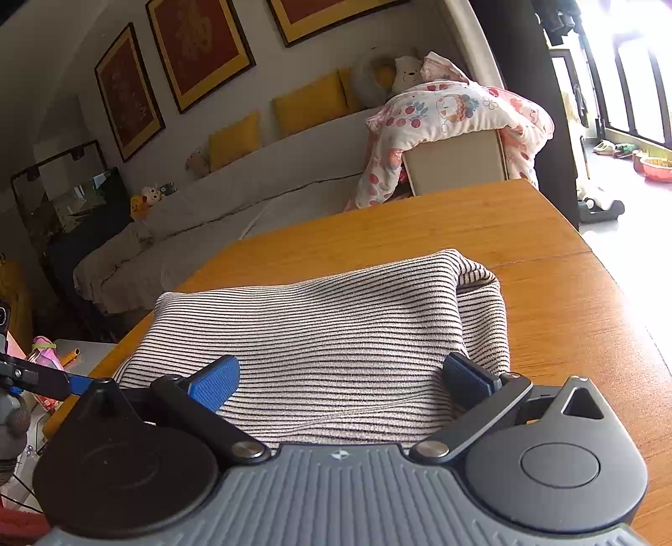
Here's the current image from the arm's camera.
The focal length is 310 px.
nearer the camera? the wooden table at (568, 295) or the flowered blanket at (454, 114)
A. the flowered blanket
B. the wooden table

B.

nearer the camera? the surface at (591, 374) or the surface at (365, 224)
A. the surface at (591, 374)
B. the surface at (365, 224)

A.

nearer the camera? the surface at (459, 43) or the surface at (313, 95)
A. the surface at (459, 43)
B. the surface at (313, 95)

A.

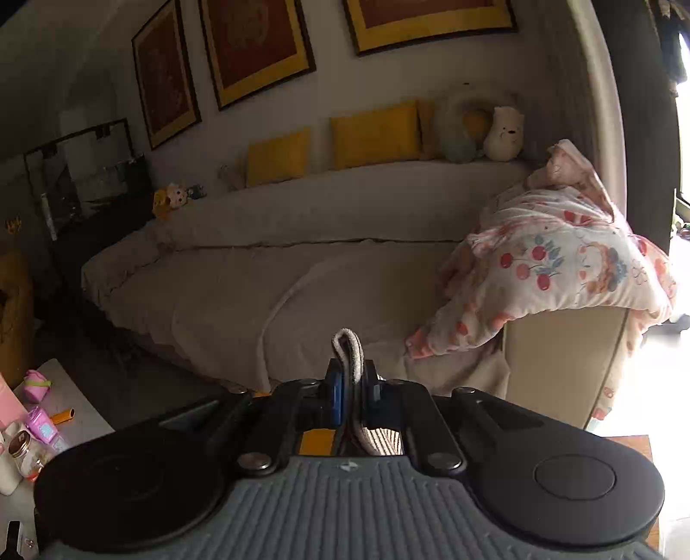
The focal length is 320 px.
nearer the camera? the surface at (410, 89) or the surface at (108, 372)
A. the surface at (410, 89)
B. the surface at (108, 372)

A.

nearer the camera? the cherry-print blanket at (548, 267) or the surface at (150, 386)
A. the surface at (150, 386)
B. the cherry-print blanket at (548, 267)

B.

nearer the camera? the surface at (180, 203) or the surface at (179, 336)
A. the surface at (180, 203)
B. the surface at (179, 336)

B.

